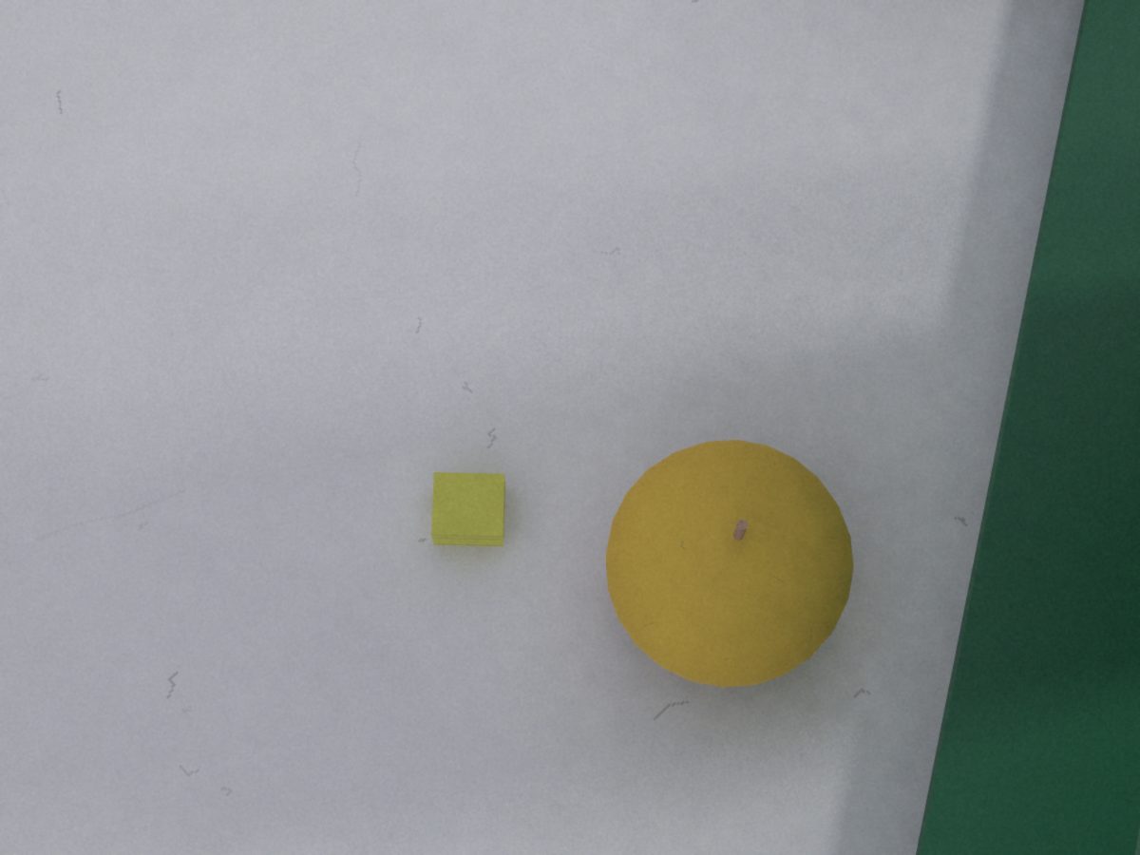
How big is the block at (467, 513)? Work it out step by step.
True size ≈ 1.9 cm
Endpoints: (467, 544), (469, 473)
Apparent size = √((469 − 467)² + (544 − 473)²) = 71 px
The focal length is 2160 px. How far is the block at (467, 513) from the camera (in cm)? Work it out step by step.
Distance from the camera = focal length × true size / apparent size = 2160 × 1.9 / 71 = 57.8 cm
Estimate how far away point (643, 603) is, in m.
0.520
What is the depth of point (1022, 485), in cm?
56.7
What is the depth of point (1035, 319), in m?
0.581
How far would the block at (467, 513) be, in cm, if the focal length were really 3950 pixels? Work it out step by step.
Distance from the camera = focal length × true size / apparent size = 3950 × 1.9 / 71 = 105.7 cm
